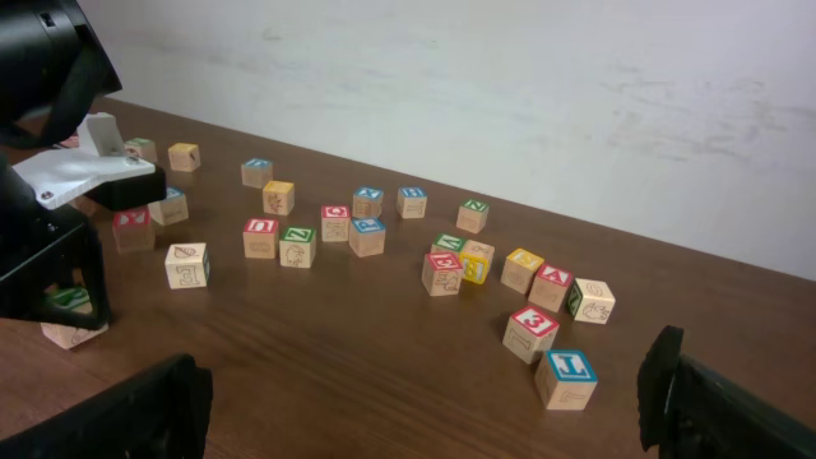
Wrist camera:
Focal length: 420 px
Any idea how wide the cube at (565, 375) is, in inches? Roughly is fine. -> 2 in
